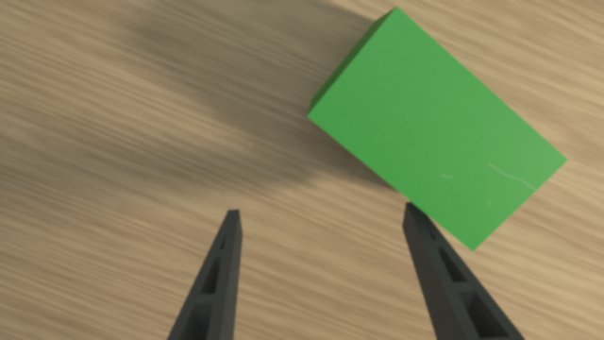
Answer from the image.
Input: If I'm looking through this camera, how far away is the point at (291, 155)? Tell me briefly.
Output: Maybe 0.176 m.
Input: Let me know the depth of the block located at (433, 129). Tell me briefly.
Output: Maybe 0.123 m.
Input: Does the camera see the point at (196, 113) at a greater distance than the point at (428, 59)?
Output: Yes
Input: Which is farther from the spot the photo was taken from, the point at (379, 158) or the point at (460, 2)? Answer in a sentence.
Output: The point at (460, 2), it's more distant.
